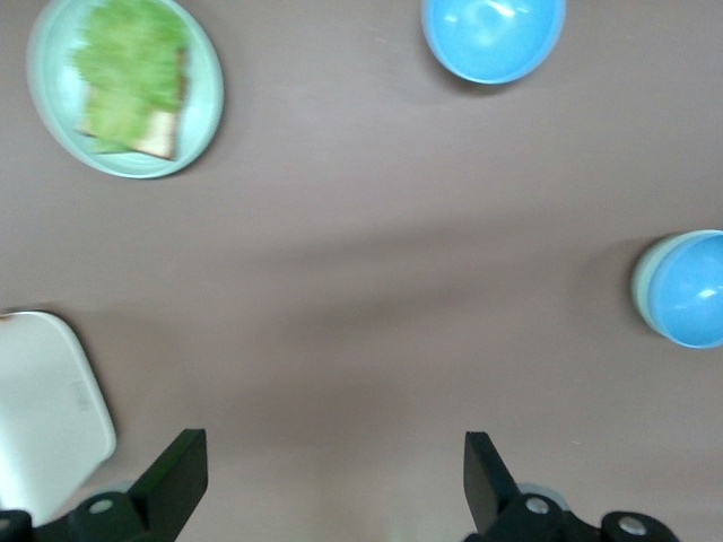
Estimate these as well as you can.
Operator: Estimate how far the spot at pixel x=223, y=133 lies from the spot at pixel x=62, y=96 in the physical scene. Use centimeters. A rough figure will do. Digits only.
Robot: 18
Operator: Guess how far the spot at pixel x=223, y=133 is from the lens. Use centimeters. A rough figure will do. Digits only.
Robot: 51
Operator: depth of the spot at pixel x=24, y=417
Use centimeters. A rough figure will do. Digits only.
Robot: 47
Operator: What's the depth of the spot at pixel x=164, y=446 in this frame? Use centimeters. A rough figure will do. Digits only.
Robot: 62
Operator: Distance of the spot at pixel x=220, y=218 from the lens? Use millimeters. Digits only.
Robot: 535
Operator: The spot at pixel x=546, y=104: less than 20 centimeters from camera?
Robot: No
